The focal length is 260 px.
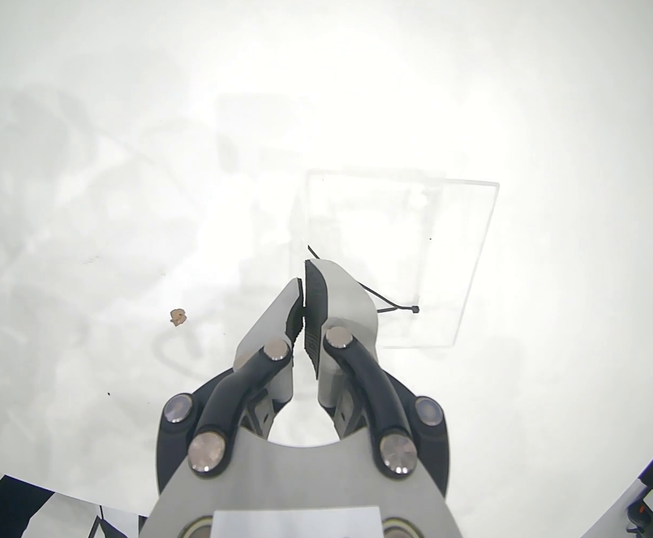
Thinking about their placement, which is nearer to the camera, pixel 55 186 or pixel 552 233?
pixel 55 186

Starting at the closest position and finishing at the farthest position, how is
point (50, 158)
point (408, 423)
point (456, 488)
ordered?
point (408, 423), point (50, 158), point (456, 488)

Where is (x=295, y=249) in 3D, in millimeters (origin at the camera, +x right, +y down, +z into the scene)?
(-22, -12, 178)

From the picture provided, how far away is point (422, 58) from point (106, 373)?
0.310m

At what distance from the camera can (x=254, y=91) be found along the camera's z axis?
5.76 inches

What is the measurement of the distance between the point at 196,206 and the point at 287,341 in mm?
122

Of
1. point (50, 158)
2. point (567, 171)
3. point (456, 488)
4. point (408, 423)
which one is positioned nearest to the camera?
point (408, 423)

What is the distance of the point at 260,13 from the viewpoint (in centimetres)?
13.3

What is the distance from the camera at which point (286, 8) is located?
133 mm

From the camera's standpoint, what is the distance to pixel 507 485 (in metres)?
0.259

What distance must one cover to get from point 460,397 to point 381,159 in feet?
0.664

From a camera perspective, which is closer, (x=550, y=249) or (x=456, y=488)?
(x=550, y=249)

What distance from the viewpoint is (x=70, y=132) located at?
0.141 m

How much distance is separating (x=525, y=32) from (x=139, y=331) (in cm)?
32.7

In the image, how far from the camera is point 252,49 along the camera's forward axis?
0.139m

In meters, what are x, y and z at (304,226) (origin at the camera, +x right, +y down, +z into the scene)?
(-0.015, -0.027, 0.174)

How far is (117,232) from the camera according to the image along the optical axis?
0.162 m

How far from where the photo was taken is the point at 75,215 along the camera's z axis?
0.156m

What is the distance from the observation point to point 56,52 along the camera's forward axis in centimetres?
12.6

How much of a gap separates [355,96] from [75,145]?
0.578ft

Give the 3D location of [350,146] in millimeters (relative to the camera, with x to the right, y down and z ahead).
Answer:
(15, -76, 161)

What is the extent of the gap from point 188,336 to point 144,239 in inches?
2.97
